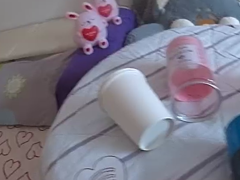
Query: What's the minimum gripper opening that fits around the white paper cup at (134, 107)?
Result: 63 mm
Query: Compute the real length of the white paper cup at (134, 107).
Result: 112 mm
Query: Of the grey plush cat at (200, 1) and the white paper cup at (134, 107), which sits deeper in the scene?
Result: the grey plush cat
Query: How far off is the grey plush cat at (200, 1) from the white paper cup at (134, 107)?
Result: 792 mm
